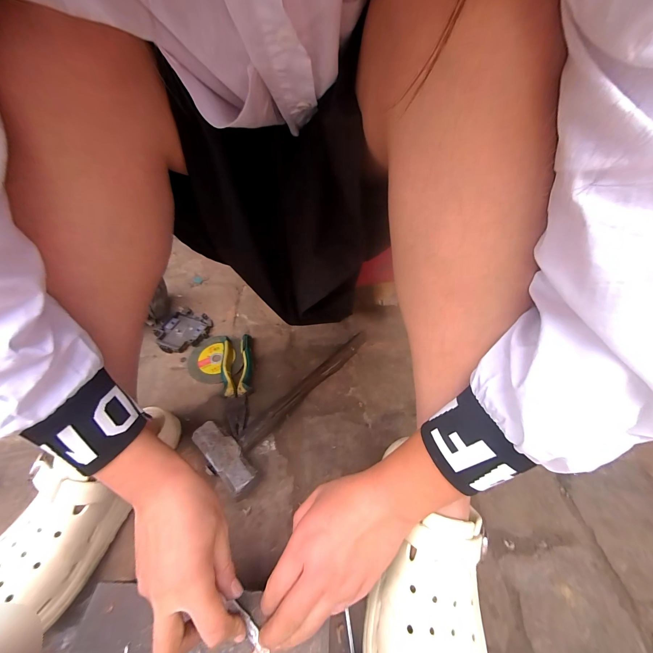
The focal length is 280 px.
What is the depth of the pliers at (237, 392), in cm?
48.2
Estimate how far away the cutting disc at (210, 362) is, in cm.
52.4
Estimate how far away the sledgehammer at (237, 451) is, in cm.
45.7
